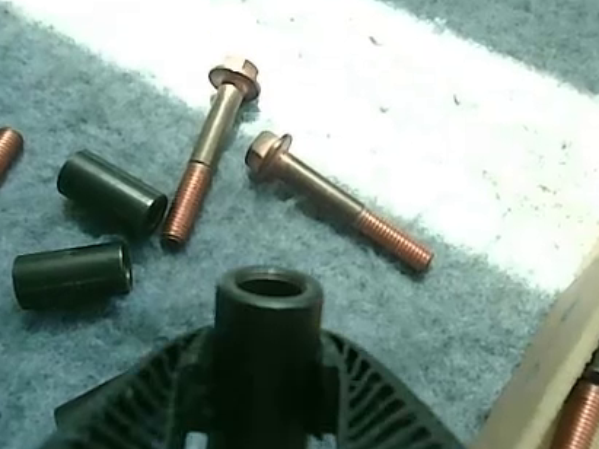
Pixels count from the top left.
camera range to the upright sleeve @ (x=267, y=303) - 12 cm
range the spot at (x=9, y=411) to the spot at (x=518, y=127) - 21 cm
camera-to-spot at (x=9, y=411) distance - 20 cm
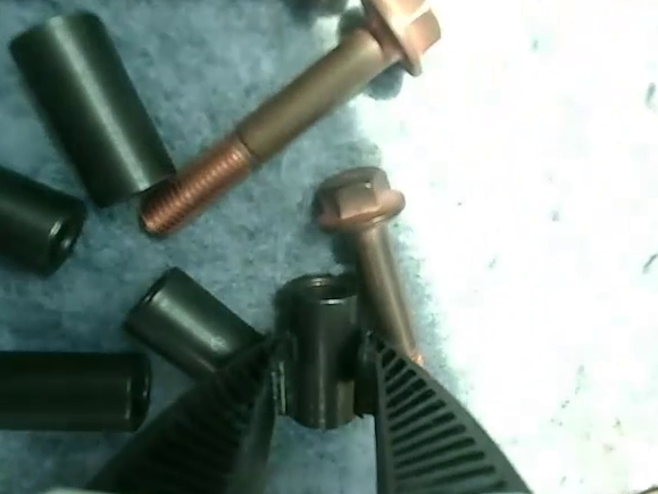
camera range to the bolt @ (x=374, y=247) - 11 cm
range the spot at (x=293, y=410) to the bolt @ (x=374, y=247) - 4 cm
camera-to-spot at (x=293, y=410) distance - 12 cm
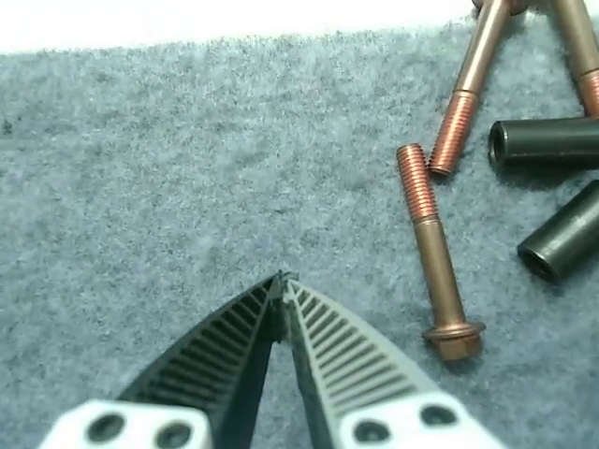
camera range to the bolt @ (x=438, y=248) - 14 cm
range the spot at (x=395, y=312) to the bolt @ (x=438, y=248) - 3 cm
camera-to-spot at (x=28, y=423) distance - 16 cm
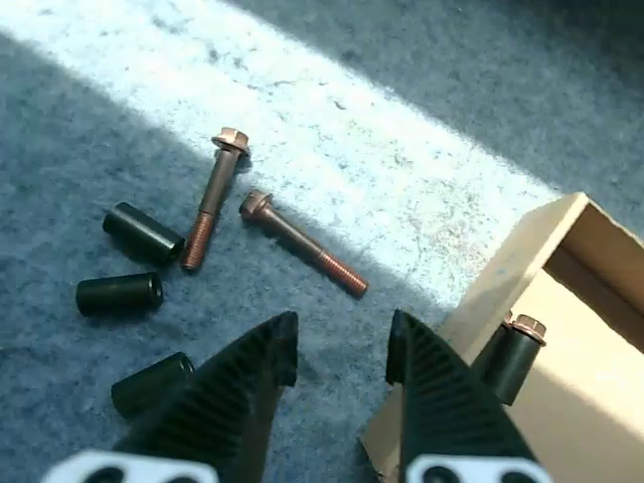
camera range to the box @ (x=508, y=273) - 21 cm
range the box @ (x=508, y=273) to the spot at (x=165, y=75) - 20 cm
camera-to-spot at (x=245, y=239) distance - 23 cm
